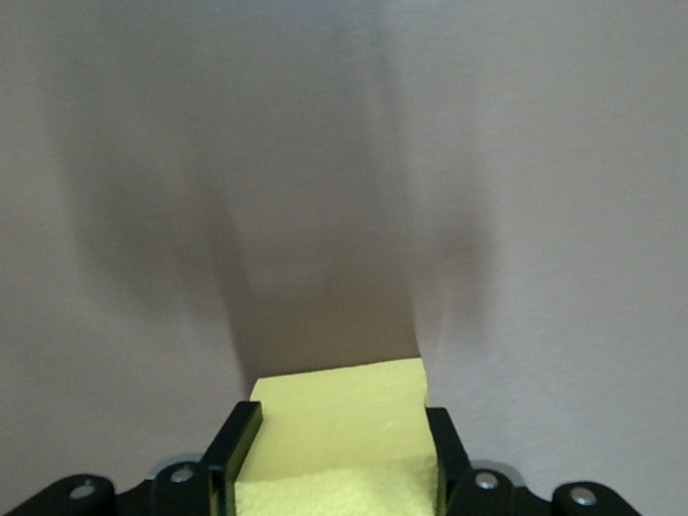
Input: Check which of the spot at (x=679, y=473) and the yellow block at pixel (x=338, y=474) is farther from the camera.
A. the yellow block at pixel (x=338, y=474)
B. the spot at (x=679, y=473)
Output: B
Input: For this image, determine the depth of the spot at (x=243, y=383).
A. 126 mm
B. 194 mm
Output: B
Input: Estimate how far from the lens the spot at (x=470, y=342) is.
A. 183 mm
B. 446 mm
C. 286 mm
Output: A
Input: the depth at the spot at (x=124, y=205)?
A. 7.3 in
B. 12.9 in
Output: A
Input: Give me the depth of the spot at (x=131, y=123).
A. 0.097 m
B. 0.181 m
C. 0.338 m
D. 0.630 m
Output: B
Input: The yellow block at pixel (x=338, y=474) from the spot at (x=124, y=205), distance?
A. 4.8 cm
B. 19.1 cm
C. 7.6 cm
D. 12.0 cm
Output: D
